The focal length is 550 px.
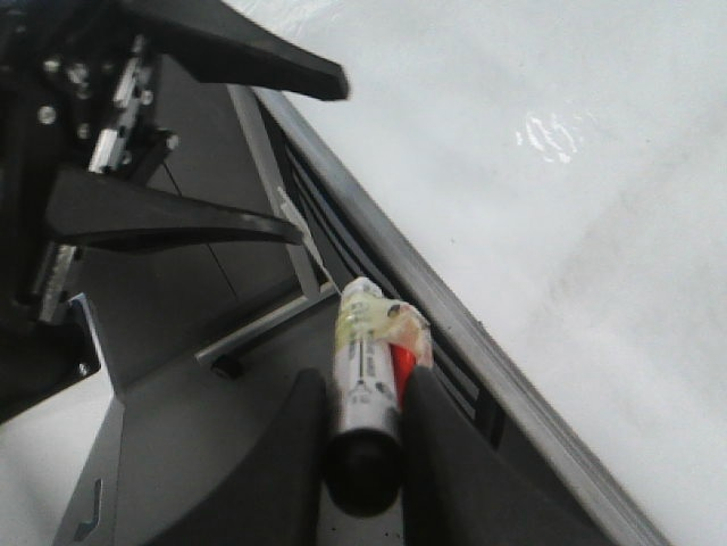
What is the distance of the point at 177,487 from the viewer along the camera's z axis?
1.239 meters

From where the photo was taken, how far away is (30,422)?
1.390ft

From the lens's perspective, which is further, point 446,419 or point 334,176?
point 334,176

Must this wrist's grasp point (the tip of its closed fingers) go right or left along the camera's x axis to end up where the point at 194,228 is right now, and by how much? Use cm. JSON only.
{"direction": "left", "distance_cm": 5.9}

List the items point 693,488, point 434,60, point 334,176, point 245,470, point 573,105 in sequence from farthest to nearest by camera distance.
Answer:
point 334,176 > point 434,60 > point 573,105 > point 693,488 > point 245,470

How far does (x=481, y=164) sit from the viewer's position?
1.012 feet

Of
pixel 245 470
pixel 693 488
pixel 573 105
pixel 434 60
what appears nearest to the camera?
pixel 245 470

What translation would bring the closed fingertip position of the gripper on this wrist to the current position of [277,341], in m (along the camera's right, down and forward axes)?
(-0.232, 0.174, 1.304)

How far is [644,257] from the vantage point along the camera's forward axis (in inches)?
9.55

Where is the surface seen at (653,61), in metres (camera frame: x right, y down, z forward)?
(0.125, -0.087, 0.245)

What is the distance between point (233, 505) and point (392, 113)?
1.064 ft

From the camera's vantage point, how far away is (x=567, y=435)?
260 millimetres

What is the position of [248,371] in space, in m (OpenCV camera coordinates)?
(-0.299, 0.275, 1.388)

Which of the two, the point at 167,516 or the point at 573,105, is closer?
the point at 573,105

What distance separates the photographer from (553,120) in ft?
0.911

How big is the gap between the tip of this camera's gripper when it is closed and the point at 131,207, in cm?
11.2

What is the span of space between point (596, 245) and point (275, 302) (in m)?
1.168

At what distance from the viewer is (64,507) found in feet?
1.350

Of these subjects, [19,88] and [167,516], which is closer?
[19,88]

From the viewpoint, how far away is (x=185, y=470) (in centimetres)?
126.0

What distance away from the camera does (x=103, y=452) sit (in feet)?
1.429

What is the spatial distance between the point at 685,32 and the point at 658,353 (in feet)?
0.443

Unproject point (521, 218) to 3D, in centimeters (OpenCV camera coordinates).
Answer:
(7.9, -2.2, 28.7)

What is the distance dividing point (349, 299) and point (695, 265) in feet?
0.515

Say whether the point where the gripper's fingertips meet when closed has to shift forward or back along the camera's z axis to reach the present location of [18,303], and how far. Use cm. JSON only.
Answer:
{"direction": "forward", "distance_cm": 6.1}

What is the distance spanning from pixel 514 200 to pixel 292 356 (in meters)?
1.163

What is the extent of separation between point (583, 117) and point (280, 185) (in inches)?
30.62
